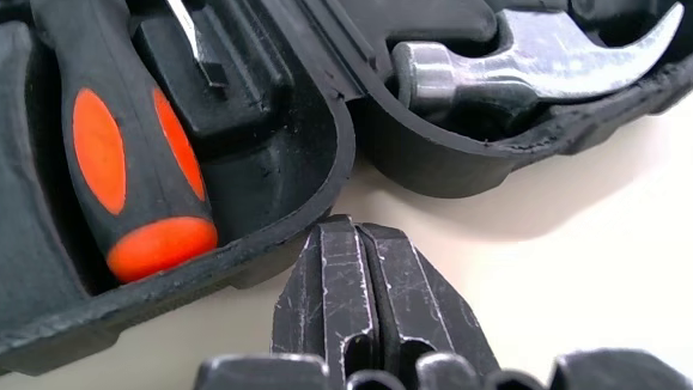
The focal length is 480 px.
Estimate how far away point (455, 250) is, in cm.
13.7
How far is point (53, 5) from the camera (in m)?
0.12
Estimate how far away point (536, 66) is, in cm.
13.9
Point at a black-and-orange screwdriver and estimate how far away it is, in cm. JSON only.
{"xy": [137, 177], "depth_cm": 10.5}
